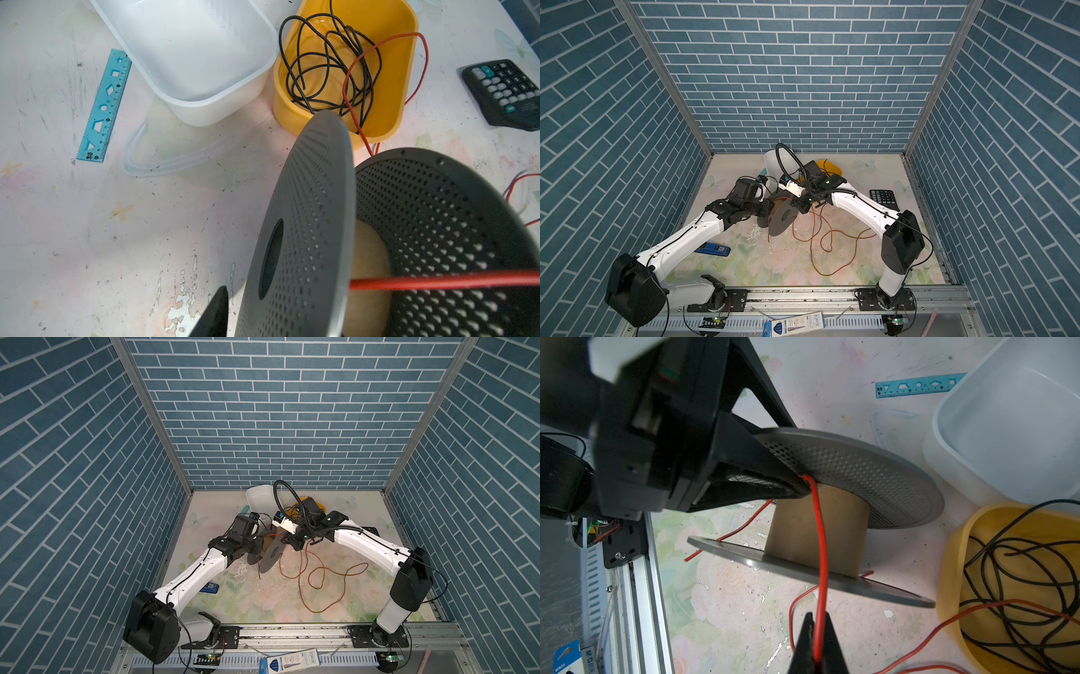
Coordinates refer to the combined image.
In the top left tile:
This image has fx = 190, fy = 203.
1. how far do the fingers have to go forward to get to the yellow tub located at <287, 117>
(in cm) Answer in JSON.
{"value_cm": 19.1}
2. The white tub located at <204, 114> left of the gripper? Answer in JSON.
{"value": true}
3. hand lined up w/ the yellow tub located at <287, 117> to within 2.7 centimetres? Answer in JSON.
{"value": false}
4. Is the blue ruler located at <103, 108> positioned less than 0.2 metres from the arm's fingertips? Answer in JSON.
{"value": false}
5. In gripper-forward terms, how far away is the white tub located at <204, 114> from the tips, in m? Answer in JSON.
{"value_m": 0.174}
